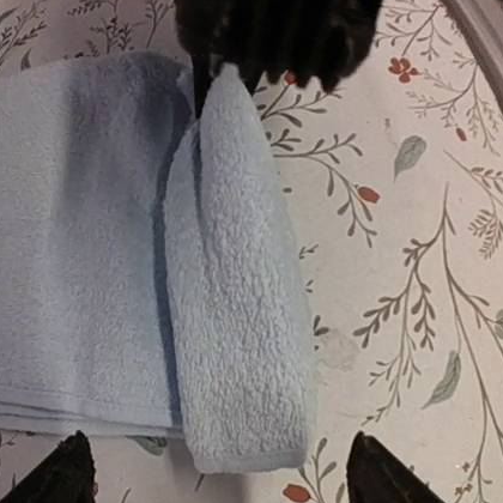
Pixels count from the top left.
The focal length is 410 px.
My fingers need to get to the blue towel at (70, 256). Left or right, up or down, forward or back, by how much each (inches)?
left by 2.7 inches, then up by 0.4 inches, then forward by 3.8 inches
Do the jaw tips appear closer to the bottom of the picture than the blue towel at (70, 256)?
yes
